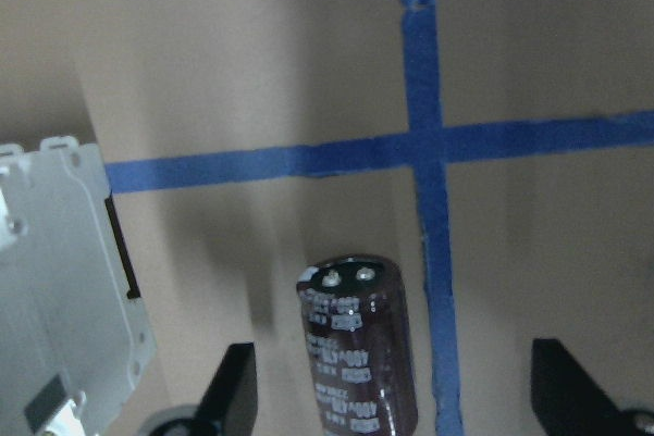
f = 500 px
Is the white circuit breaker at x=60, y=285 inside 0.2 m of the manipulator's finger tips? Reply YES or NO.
YES.
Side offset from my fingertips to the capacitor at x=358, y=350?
Left 10 mm.
